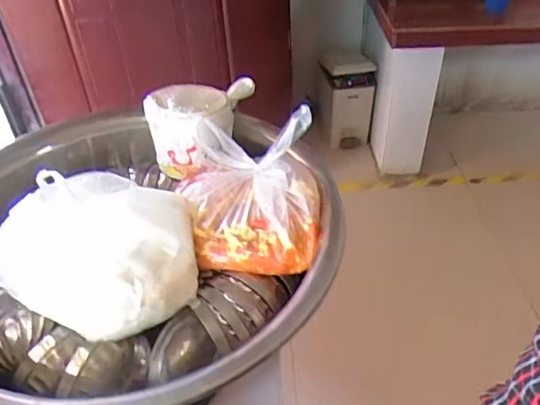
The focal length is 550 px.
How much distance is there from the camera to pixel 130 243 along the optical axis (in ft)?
2.294

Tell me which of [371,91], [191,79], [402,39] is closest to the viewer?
[402,39]

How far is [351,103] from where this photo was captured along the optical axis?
2.352 meters

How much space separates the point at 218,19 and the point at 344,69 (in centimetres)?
59.2

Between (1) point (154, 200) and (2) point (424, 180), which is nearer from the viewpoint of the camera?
(1) point (154, 200)

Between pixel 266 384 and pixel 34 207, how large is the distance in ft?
1.402

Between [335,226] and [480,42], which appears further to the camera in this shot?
[480,42]

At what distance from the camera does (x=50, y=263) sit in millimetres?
709

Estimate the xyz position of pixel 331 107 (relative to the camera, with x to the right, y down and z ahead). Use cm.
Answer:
(27.2, -42.0, 239.1)

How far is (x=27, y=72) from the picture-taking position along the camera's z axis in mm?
2001

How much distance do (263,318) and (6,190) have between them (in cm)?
54.4

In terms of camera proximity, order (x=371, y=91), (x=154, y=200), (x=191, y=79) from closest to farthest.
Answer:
(x=154, y=200) < (x=191, y=79) < (x=371, y=91)

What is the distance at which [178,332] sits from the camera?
78.4 centimetres

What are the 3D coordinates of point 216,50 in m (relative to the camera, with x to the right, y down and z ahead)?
(-0.190, -0.544, 1.973)

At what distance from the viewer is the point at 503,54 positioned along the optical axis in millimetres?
2150

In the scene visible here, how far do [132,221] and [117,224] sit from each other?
0.019 m

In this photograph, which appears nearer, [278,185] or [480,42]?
[278,185]

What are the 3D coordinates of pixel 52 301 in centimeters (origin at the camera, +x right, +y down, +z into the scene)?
(-26.4, 12.0, 68.4)

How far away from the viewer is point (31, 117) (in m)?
2.134

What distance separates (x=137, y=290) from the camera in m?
0.668

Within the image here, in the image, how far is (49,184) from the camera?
2.560 feet

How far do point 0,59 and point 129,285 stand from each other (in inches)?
65.23

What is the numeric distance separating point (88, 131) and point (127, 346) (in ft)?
1.635
